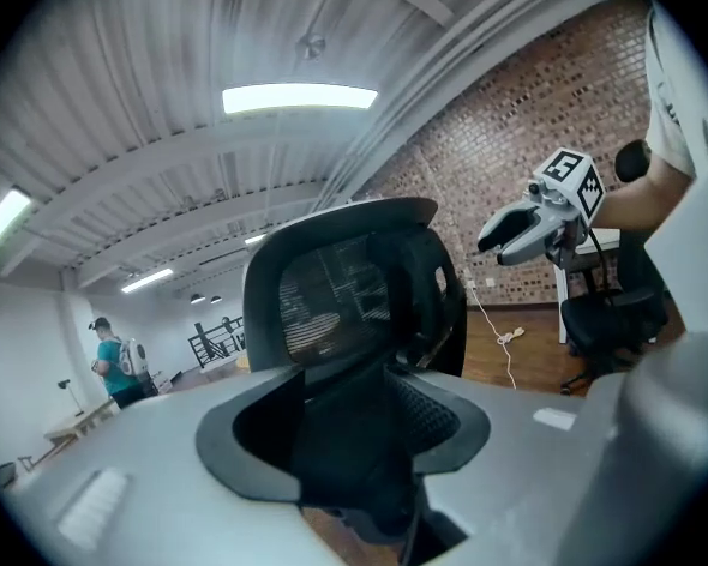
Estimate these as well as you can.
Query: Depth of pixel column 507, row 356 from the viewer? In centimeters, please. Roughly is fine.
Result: 121 centimeters
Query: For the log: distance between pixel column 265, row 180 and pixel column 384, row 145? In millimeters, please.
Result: 2009 millimeters
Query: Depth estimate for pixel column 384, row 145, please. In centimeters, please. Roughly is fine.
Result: 227 centimeters
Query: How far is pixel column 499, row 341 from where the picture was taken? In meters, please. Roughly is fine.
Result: 1.42 meters
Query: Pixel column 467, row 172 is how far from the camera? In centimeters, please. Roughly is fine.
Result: 158 centimeters
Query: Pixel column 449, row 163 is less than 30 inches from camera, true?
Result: no
